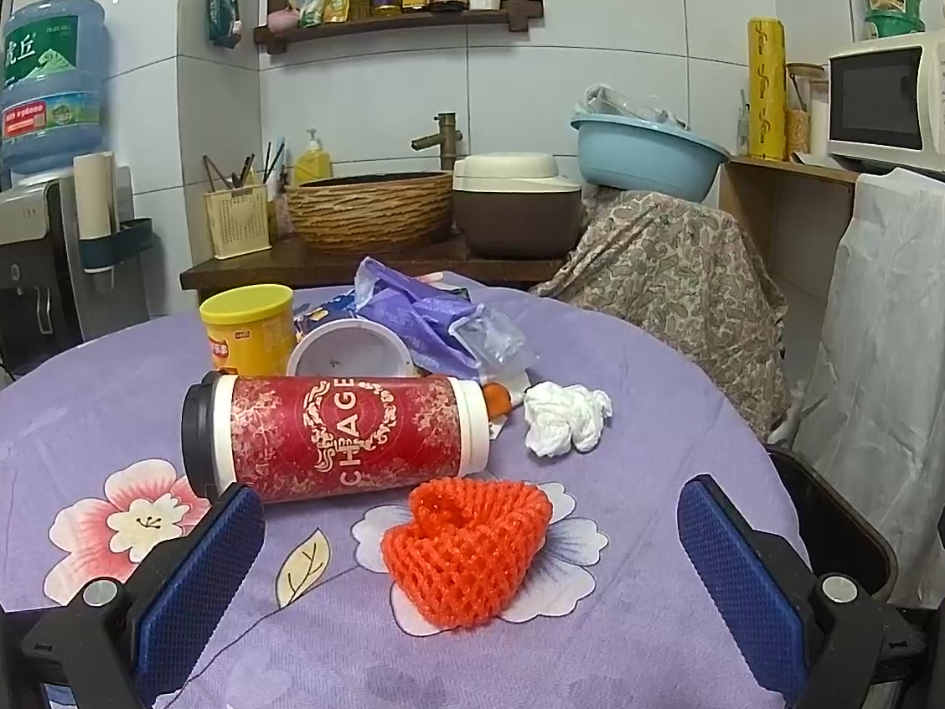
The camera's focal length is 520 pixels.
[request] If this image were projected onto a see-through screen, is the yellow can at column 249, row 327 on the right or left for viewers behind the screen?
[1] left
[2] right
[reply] 2
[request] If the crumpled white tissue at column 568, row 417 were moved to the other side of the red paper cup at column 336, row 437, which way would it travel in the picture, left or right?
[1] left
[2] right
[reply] 1
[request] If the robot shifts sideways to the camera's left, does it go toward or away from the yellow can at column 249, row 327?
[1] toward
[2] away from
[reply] 1
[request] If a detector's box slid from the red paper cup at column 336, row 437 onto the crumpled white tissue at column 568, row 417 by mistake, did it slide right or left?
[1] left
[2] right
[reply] 2
